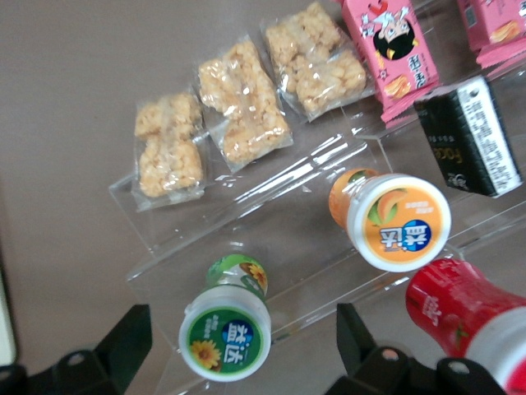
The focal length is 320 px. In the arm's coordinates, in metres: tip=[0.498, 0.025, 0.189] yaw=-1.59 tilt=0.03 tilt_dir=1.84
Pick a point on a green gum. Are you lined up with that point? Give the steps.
Green gum: pixel (226, 329)
Going straight down, the gripper lands at: (263, 222)
Error right in the image ≈ -0.014 m
Error up in the image ≈ -0.026 m
Image right, in the arm's axes = (cos(yaw), sin(yaw)) = (cos(-1.59), sin(-1.59)) = (-0.019, -1.000)
Image up, in the arm's axes = (-sin(yaw), cos(yaw)) = (1.000, -0.019)
Move = error right × image right + error up × image up = -0.014 × (-0.019, -1.000) + (-0.026) × (1.000, -0.019) = (-0.026, 0.014) m
Goal = tip + move = (0.498, 0.025) + (-0.026, 0.014) = (0.472, 0.039) m
Distance to move = √((-0.026)² + 0.014²) = 0.030 m
Lined up (within 0.02 m)? 0.030 ≥ 0.02, so no
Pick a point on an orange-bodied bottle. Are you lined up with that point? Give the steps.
Orange-bodied bottle: pixel (392, 215)
Going straight down, the gripper lands at: (263, 222)
Error right in the image ≈ 0.079 m
Error up in the image ≈ 0.040 m
Image right, in the arm's axes = (cos(yaw), sin(yaw)) = (cos(-1.59), sin(-1.59)) = (-0.019, -1.000)
Image up, in the arm's axes = (-sin(yaw), cos(yaw)) = (1.000, -0.019)
Move = error right × image right + error up × image up = 0.079 × (-0.019, -1.000) + 0.040 × (1.000, -0.019) = (0.038, -0.080) m
Goal = tip + move = (0.498, 0.025) + (0.038, -0.080) = (0.536, -0.055) m
Distance to move = √(0.038² + (-0.080)²) = 0.089 m
Lined up (within 0.02 m)? 0.089 ≥ 0.02, so no
